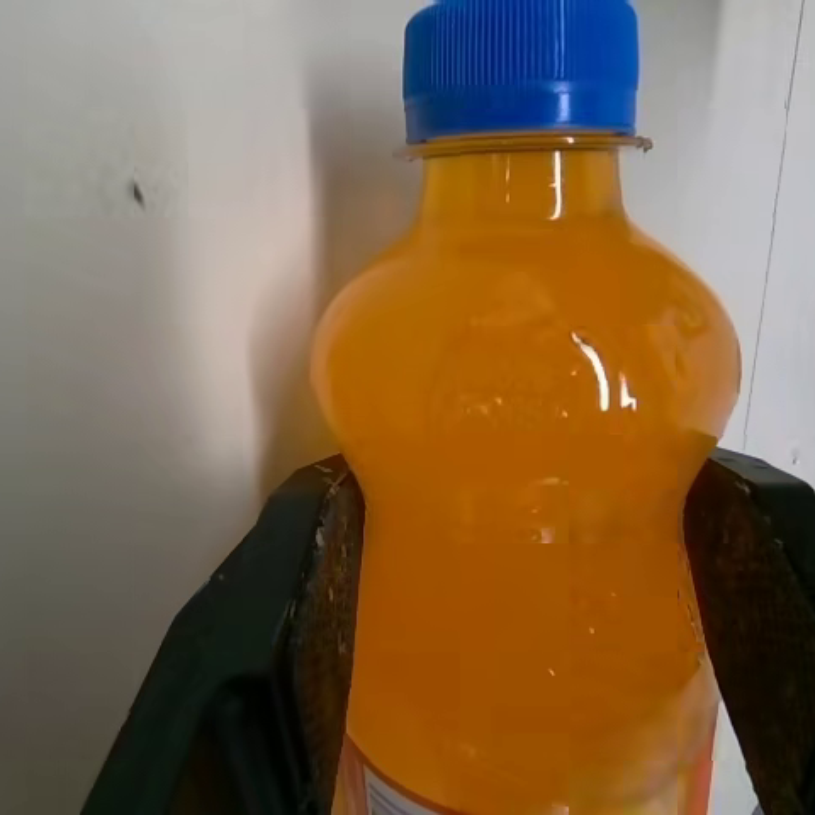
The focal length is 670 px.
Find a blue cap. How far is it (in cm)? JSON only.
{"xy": [520, 65], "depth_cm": 7.2}
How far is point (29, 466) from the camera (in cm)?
7.4
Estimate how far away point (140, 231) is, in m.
0.080
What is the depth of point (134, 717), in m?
0.057
